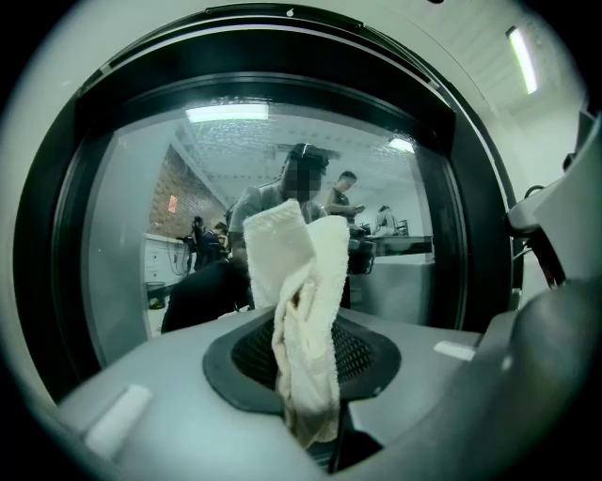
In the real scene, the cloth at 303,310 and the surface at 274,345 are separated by 3.6 cm, point to point.
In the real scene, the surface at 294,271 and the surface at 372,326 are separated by 5.9 cm, point to point.
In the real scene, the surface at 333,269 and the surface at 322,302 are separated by 2.4 cm, point to point.
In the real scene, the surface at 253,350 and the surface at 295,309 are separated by 3.7 cm, point to point.
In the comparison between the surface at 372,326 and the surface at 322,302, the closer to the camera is the surface at 372,326.
